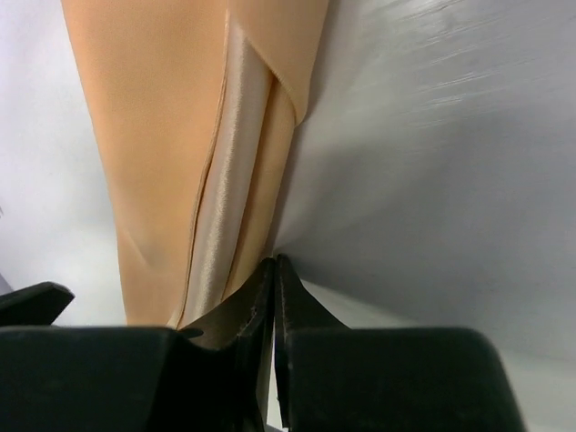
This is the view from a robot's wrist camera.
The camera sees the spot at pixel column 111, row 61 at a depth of 120 mm.
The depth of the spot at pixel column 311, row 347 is 33 mm.
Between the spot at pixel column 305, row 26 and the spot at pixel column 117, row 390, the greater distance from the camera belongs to the spot at pixel column 305, row 26.
